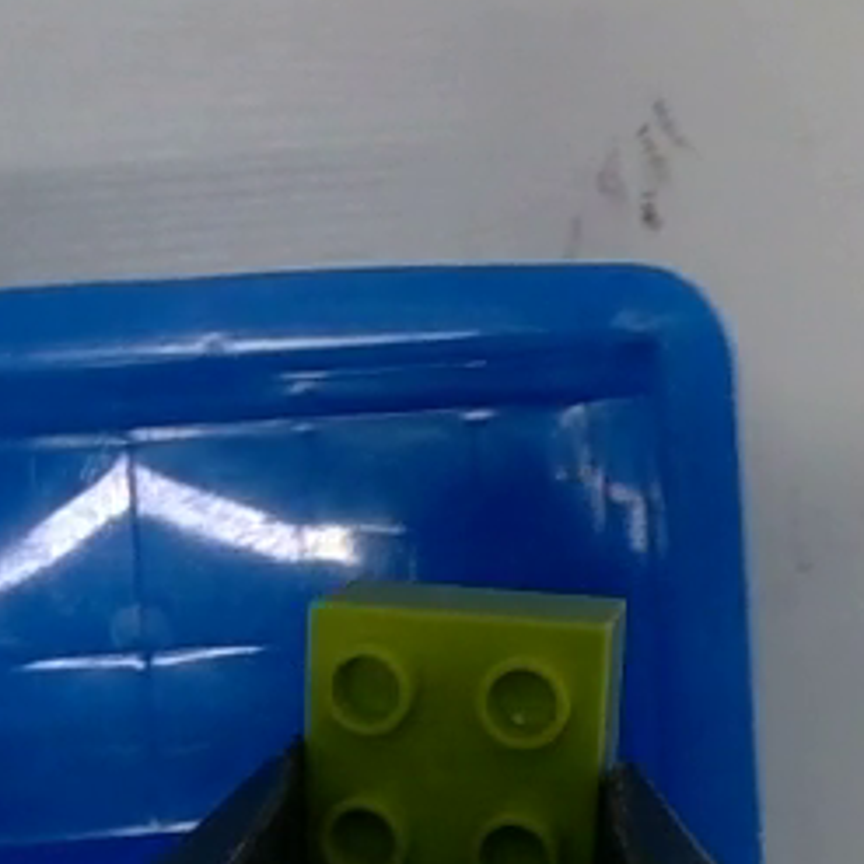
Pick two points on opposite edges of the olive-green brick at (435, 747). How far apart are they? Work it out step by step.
Physical size: about 3.0 cm
Opposite edges: (305, 739), (609, 758)
Size in pixels = sqrt((609 - 305)^2 + (758 - 739)^2) = 305 px
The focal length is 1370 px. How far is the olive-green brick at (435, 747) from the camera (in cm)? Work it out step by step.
Depth = focal length * physical size / size in pixels = 1370 * 3.0 / 305 = 13.5 cm
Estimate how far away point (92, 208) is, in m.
0.26
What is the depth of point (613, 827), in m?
0.12
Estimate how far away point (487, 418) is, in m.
0.27
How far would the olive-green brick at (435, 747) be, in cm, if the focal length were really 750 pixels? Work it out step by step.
Depth = focal length * physical size / size in pixels = 750 * 3.0 / 305 = 7.4 cm
